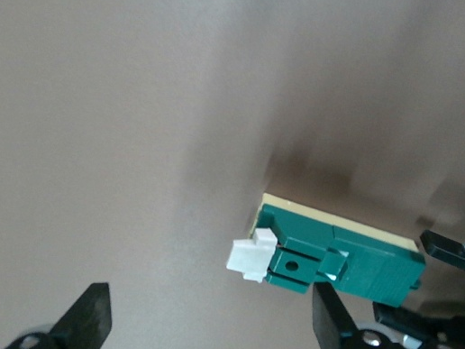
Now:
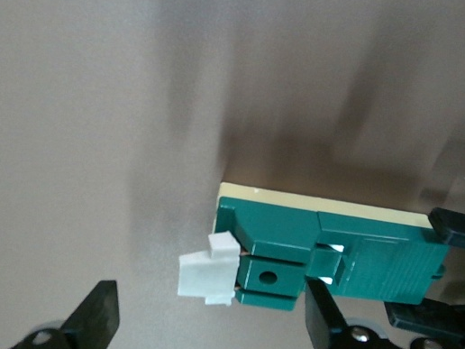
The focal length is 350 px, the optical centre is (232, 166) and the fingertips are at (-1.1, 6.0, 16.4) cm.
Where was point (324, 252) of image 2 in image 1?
[334, 255]
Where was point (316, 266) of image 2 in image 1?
[326, 264]
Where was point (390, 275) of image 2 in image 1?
[379, 281]
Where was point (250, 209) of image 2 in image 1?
[285, 216]
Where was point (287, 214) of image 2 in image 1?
[310, 223]
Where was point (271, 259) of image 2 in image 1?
[297, 253]
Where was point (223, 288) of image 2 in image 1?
[259, 268]
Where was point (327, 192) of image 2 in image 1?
[342, 212]
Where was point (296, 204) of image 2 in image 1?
[318, 217]
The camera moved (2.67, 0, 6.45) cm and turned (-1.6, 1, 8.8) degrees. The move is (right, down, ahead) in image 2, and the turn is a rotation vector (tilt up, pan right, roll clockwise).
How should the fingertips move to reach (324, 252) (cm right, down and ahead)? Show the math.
Match in image 1: (334, 255)
Lens distortion: small
Corrected for the turn = (334, 255) rotated by (1.6, -1, -8.8) degrees = (338, 228)
Parallax in y = 228 - 252 = -24 px
Pixels from centre = 228 - 166 = 62 px
Depth = (focal length * move down - pixels from centre * move ahead) / parallax = (350 * 0 - 62 * 6.45) / (-24) = (0 - 399.9) / (-24) = -399.9 / (-24) = 16.7 cm
Right of the camera = (x - centre x) * depth / focal length = (324 - 232) * 16.7 / 350 = 4.4 cm
Down from the camera = (y - centre y) * depth / focal length = (252 - 166) * 16.7 / 350 = 4.1 cm
From the fingertips = (right, down, depth) - fingertips = (4.4, 4.1, 16.7) - (-1.1, 6.0, 16.4) = (5.5, -1.9, 0.3) cm
If I closed now, would that point be between the fingertips? no
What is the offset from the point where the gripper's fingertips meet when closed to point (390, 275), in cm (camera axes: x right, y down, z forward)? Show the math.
Match in image 1: (379, 281)
Lens distortion: small
Corrected for the turn = (379, 281) rotated by (1.6, -1, -8.8) degrees = (386, 247)
Parallax in y = 247 - 275 = -28 px
Pixels from centre = 247 - 166 = 81 px
Depth = (focal length * move down - pixels from centre * move ahead) / parallax = (350 * 0 - 81 * 6.45) / (-28) = (0 - 522.45) / (-28) = -522.45 / (-28) = 18.7 cm
Right of the camera = (x - centre x) * depth / focal length = (390 - 232) * 18.7 / 350 = 8.4 cm
Down from the camera = (y - centre y) * depth / focal length = (275 - 166) * 18.7 / 350 = 5.8 cm
From the fingertips = (right, down, depth) - fingertips = (8.4, 5.8, 18.7) - (-1.1, 6.0, 16.4) = (9.5, -0.2, 2.3) cm
If I closed now, would that point be between the fingertips? no
